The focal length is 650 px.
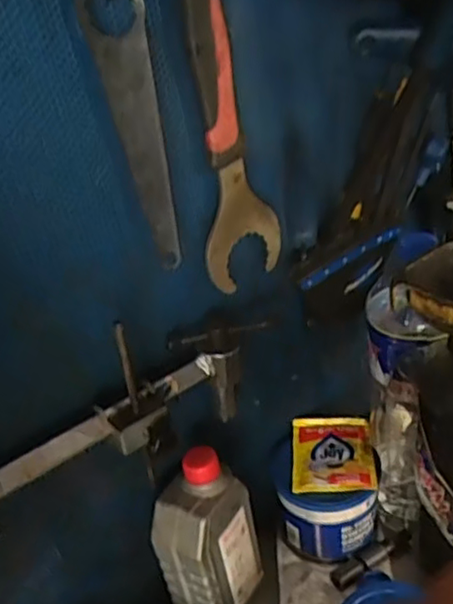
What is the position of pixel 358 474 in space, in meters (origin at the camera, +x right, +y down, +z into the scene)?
(0.124, 0.162, 0.598)

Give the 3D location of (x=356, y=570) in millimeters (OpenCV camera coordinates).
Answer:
(126, 260, 608)

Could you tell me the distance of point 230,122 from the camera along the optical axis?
486 mm

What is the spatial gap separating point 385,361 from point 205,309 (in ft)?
0.53

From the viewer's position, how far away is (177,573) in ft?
1.77

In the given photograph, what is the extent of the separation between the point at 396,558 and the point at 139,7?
529 mm

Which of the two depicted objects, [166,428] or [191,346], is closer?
[166,428]

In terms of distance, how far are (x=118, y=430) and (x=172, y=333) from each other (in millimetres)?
95

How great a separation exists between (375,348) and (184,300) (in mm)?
171

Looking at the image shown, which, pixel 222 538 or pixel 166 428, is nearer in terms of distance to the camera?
pixel 166 428

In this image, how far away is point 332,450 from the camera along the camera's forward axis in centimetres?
63.3

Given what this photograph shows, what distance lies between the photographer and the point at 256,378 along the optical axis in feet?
2.02

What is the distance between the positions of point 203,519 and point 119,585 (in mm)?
129

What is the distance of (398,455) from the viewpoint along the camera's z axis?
699 mm

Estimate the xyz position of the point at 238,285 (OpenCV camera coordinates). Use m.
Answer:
(0.010, -0.013, 0.542)

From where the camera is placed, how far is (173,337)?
52.7 cm

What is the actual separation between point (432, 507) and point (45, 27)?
449 millimetres

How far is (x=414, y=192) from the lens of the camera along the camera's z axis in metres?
0.63

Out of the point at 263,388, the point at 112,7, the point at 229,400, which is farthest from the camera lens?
the point at 263,388

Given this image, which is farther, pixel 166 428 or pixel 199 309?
pixel 199 309

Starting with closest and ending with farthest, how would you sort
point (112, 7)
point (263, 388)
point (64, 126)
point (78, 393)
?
point (112, 7) → point (64, 126) → point (78, 393) → point (263, 388)

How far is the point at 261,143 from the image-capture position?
53.9 cm

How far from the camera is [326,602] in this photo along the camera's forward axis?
1.923ft
